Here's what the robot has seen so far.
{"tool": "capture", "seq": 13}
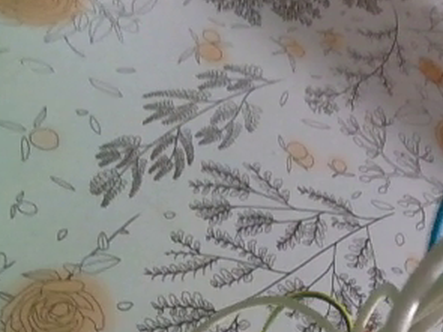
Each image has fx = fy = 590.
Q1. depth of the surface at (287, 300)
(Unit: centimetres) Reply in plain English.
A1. About 19.9 cm from the camera.

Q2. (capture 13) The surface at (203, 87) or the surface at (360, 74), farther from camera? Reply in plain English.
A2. It's the surface at (360, 74).

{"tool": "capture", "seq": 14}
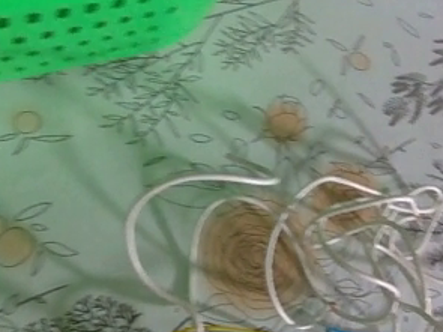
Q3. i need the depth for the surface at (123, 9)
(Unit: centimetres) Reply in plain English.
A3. About 16.7 cm from the camera.

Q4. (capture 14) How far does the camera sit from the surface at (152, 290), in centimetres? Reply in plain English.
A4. I'd estimate 19.2 cm.

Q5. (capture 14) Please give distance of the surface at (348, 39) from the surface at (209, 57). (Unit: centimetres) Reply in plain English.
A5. It comes to 6.3 cm.

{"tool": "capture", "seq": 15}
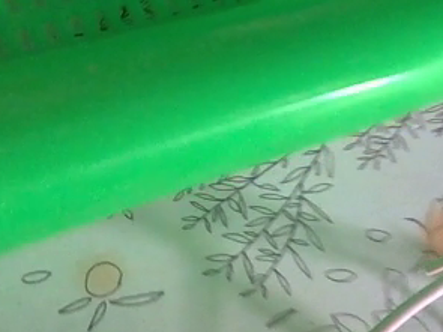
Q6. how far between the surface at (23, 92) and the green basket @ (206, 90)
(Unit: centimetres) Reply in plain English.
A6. Roughly 1.4 cm.

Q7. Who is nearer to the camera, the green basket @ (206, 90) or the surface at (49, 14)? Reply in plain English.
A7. The green basket @ (206, 90), it seems.

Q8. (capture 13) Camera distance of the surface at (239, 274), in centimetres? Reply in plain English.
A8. 20.2 cm.

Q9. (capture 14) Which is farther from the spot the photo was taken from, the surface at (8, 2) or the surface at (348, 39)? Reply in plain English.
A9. the surface at (348, 39)

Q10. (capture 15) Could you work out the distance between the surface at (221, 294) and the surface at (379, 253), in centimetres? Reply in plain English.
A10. That's roughly 4.2 cm.

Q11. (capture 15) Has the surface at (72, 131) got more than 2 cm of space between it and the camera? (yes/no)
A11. yes

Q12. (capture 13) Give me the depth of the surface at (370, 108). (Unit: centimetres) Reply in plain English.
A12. Close to 28.4 cm.

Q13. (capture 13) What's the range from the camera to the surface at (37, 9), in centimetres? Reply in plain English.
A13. Roughly 24.5 cm from the viewpoint.

